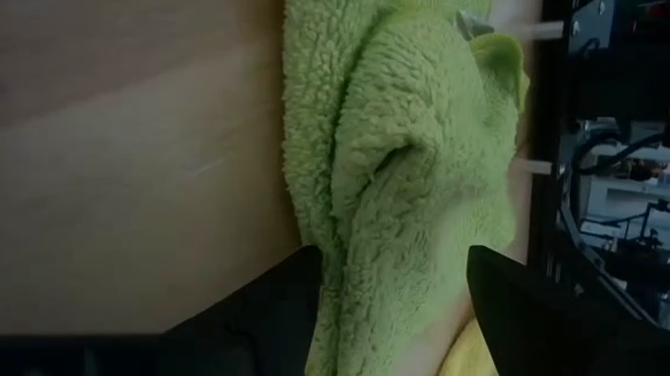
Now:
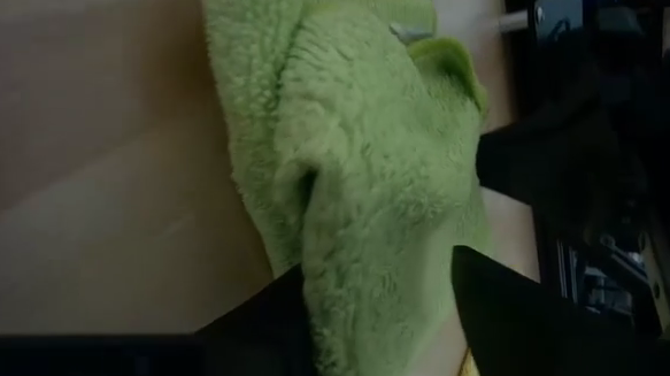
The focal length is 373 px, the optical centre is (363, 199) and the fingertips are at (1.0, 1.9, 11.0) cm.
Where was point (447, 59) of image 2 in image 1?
[502, 55]
